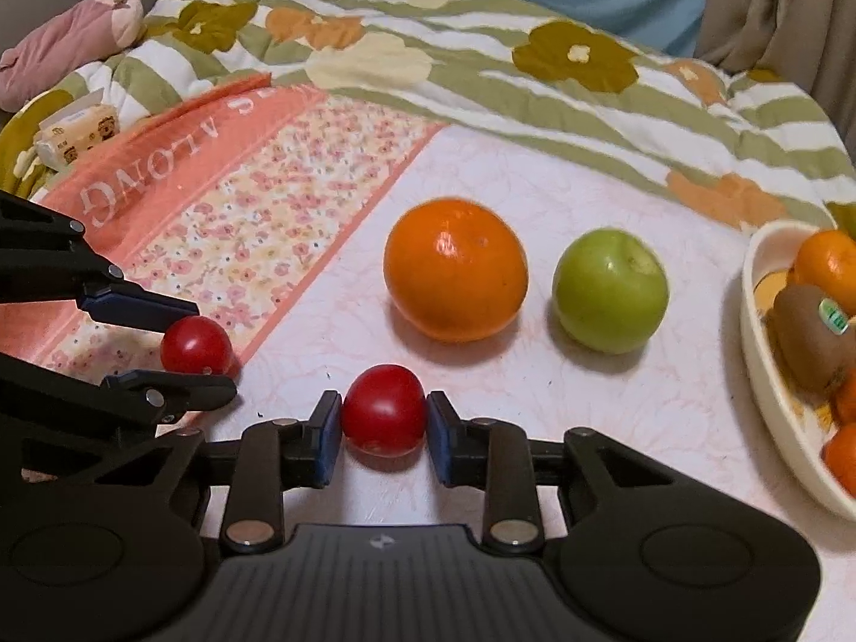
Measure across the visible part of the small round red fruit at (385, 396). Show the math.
True size ≈ 3.0 cm
Opposite edges: (379, 456), (389, 364)
Apparent size = sqrt((389 - 379)^2 + (456 - 364)^2) = 93 px
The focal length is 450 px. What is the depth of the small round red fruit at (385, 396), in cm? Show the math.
Distance from the camera = focal length * true size / apparent size = 450 * 3.0 / 93 = 14.5 cm
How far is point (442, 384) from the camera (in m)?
0.18
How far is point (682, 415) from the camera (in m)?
0.16
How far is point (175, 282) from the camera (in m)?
0.23
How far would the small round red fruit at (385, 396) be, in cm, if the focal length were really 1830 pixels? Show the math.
Distance from the camera = focal length * true size / apparent size = 1830 * 3.0 / 93 = 59.0 cm
